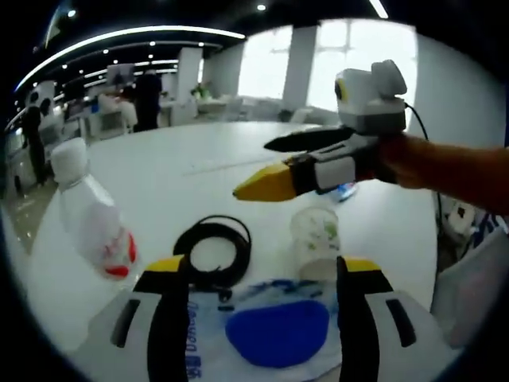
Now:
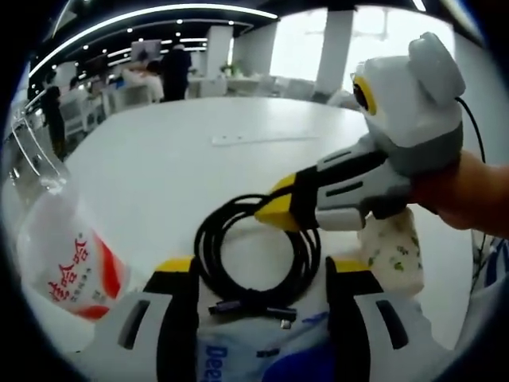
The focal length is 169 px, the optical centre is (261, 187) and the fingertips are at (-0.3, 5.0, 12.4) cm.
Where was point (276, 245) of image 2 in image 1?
[230, 248]
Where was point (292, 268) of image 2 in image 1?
[234, 261]
